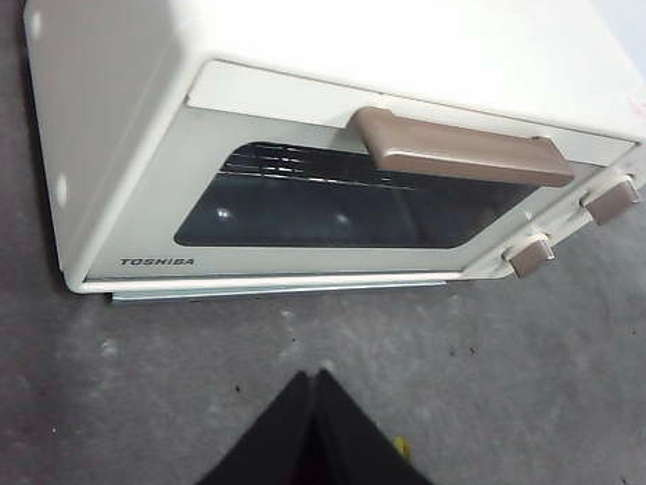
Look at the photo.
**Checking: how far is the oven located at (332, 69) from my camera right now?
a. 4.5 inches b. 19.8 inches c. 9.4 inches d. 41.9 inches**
c

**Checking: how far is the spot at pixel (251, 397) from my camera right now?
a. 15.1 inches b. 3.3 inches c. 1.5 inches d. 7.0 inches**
a

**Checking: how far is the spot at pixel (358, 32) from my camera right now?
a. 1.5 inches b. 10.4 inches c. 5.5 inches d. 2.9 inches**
b

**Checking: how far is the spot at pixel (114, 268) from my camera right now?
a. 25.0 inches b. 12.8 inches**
b

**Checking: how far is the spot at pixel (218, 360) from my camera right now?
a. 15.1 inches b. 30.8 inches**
a

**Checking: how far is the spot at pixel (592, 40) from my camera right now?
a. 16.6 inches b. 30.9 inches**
a

